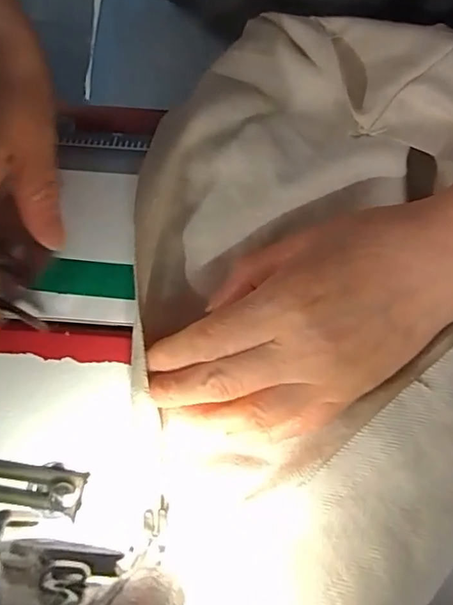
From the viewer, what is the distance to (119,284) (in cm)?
25.9

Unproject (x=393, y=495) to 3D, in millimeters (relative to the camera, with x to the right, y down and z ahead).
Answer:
(71, 77, 217)

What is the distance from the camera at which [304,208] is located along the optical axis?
9.37 inches

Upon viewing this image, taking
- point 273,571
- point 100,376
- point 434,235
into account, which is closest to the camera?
point 434,235

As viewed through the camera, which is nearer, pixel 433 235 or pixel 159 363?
pixel 433 235

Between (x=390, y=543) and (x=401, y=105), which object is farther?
(x=401, y=105)

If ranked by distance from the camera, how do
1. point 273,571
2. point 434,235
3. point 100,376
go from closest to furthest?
point 434,235
point 273,571
point 100,376

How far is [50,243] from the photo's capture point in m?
0.242

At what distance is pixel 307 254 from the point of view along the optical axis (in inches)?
8.22

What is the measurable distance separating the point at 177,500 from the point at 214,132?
6.96 inches

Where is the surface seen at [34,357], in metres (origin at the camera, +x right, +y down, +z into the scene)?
(-0.088, 0.023, 0.259)

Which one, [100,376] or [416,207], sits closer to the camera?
[416,207]

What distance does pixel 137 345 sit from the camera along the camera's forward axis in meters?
0.239

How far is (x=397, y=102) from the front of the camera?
238 millimetres

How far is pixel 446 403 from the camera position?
0.212m

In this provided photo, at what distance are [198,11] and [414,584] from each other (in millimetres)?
397

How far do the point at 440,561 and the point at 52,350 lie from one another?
0.189m

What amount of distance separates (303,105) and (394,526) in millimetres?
212

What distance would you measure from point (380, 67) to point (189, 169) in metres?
0.119

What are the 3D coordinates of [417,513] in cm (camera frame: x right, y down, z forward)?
(7.8, 8.1, 21.0)

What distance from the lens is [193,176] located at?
0.254m

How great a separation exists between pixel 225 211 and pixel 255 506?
133 millimetres

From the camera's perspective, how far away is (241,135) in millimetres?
259
